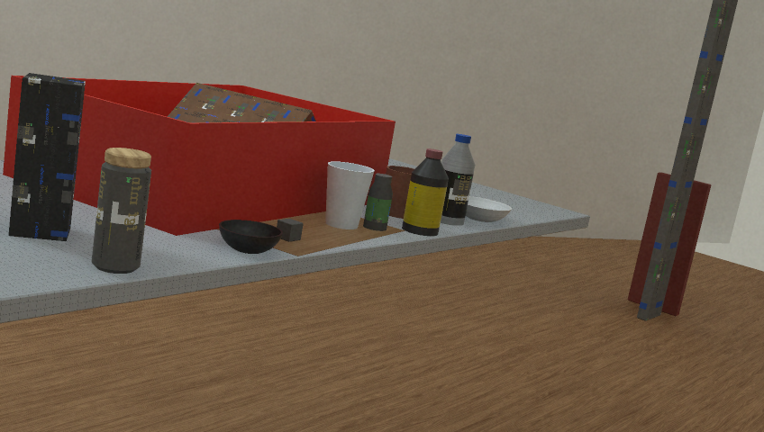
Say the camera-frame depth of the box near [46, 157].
I'd estimate 1.20 meters.
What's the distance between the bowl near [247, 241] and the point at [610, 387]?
Best guess: 2.09 meters.
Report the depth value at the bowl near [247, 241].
1.30 meters, roughly.
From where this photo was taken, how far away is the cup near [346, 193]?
Roughly 1.56 meters from the viewpoint.
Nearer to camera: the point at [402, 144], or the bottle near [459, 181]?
The bottle near [459, 181] is closest.
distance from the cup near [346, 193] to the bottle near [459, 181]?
Around 0.28 meters, point to point.
